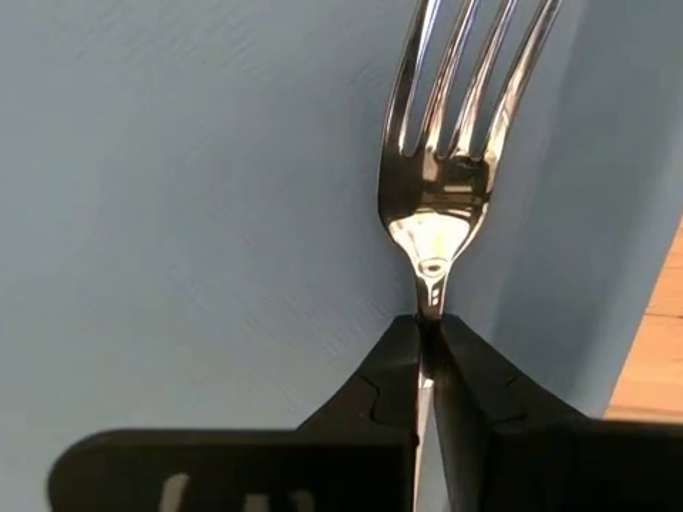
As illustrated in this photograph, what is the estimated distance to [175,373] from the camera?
0.404 ft

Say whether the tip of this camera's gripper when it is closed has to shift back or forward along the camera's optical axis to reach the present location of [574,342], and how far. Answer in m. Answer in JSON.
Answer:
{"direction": "forward", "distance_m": 0.028}

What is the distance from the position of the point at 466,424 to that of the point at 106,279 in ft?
0.288

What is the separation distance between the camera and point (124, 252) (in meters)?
0.110

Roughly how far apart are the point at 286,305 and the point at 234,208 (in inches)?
1.11

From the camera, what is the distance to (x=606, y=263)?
0.419 ft

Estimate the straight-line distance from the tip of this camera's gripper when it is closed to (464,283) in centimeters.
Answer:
2.2

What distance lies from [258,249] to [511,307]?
71 mm

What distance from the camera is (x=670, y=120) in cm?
11.4

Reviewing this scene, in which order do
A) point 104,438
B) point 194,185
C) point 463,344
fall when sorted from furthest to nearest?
point 194,185 → point 463,344 → point 104,438

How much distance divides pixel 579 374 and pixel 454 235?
75mm

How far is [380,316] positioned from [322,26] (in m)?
0.071

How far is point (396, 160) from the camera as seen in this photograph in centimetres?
10.4

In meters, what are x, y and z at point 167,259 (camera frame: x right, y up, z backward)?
(-0.041, -0.001, -0.112)

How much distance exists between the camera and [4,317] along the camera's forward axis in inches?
4.42

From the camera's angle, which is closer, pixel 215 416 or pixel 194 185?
pixel 194 185

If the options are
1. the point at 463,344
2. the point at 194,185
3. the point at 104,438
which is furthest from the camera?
the point at 194,185

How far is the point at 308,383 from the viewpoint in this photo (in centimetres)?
12.8

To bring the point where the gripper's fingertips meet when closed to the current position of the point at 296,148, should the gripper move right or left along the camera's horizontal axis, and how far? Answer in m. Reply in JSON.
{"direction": "left", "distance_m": 0.028}

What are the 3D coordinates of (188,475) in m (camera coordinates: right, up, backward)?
(-0.012, -0.017, -0.037)

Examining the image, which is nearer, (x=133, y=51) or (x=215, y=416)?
(x=133, y=51)

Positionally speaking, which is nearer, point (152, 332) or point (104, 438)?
point (104, 438)

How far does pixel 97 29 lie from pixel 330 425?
8.8 cm

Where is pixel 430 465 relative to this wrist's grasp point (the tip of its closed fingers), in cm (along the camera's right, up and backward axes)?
(0.6, -3.8, -1.5)

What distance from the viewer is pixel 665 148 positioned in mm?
117

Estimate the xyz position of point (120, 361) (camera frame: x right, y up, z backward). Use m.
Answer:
(-0.056, -0.027, -0.120)

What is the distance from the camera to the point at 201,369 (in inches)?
4.86
